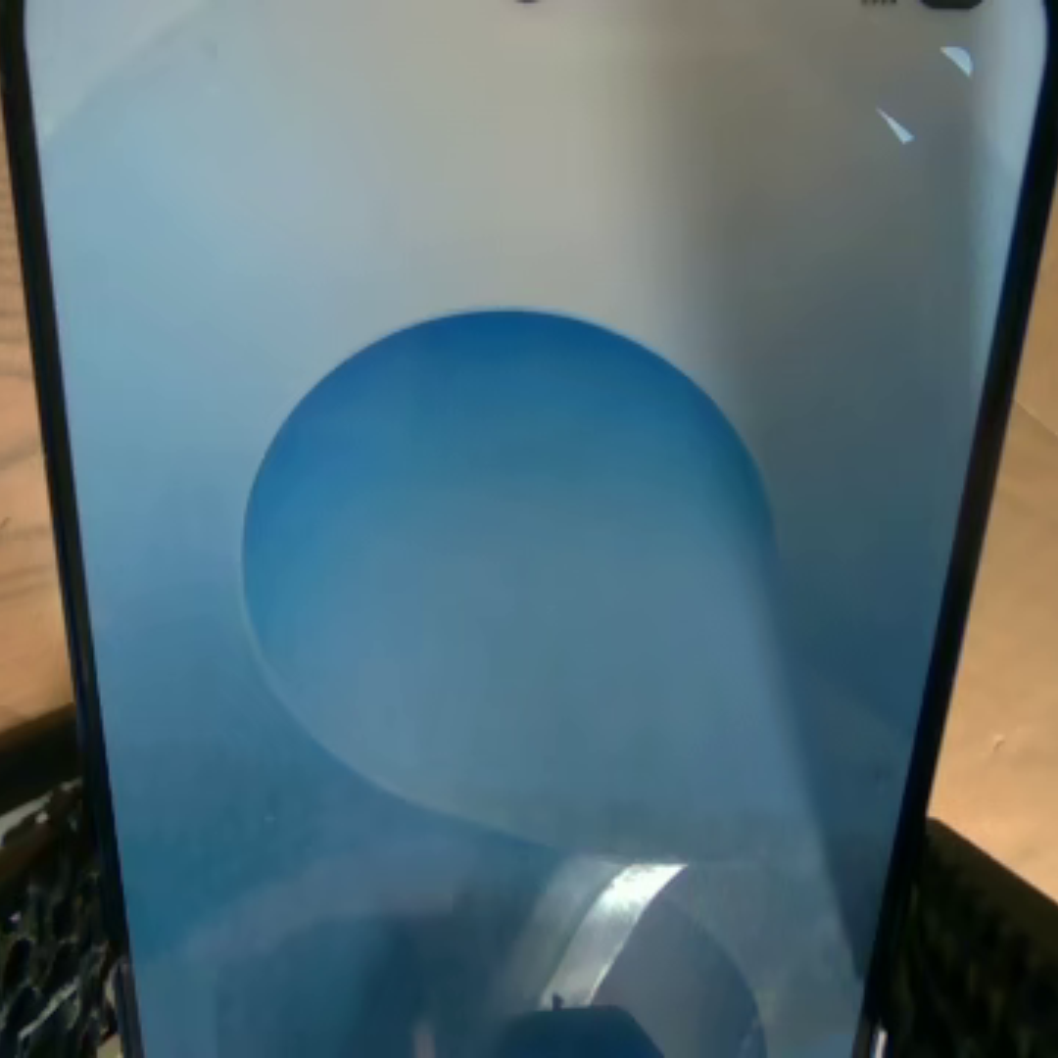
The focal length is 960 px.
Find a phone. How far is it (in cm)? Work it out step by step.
Location: (530, 280)
Opposite edges: (57, 529), (980, 529)
Apparent span = 980 - 57 = 923 px
Physical span ≈ 7.5 cm
Depth = focal length * physical span / apparent span = 960 * 7.5 / 923 = 7.8 cm
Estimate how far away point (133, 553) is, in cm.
7.7
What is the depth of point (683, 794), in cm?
8.4
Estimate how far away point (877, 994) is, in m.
0.088
